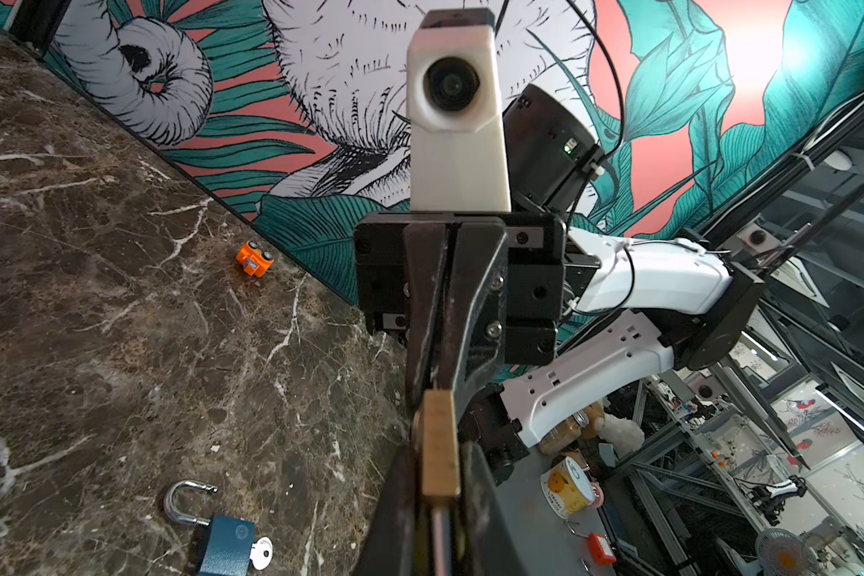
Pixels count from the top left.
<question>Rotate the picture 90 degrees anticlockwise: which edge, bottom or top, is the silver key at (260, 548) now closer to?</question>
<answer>Bottom.</answer>
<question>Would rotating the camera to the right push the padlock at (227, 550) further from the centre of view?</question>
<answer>Yes.</answer>
